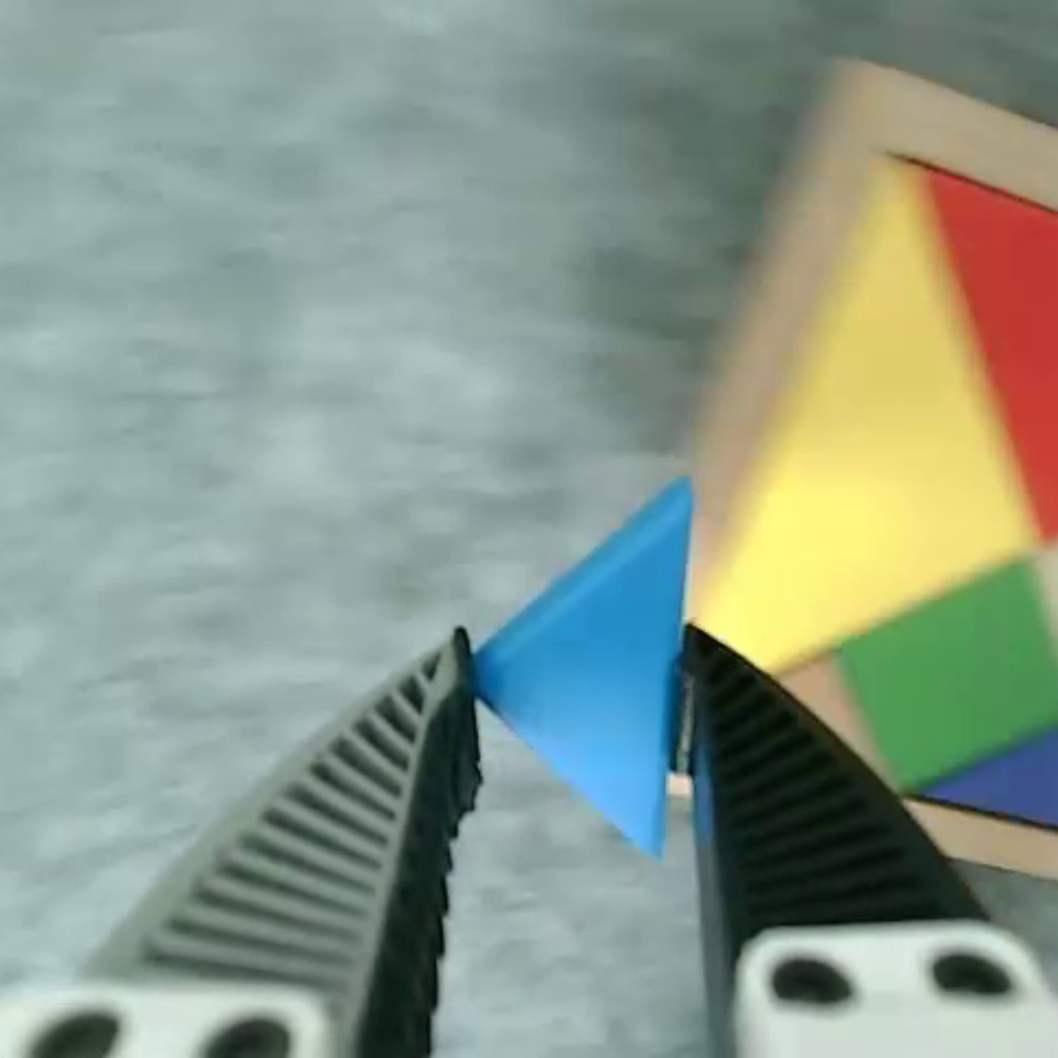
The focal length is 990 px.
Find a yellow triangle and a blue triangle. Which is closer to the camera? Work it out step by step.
Yellow triangle: at (882, 497), depth ≈ 16.1 cm
Blue triangle: at (580, 673), depth ≈ 11.7 cm
Depths: 11.7 < 16.1
Closer: blue triangle
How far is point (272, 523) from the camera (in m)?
0.170
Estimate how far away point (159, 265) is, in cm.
15.3
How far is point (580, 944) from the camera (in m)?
0.211
